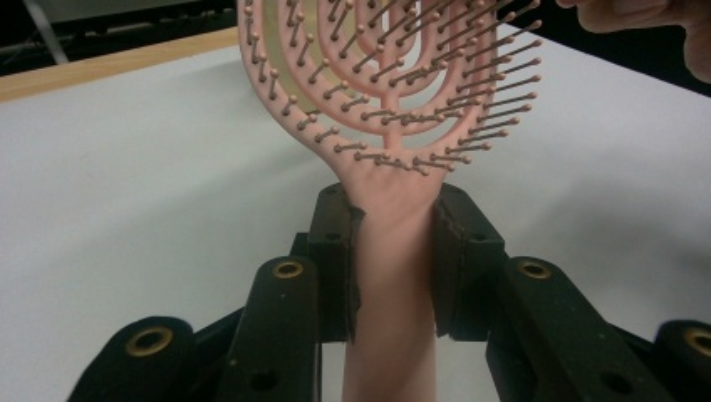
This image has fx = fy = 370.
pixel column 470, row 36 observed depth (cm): 9
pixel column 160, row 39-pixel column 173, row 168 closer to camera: pixel column 173, row 168
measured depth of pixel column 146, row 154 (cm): 26
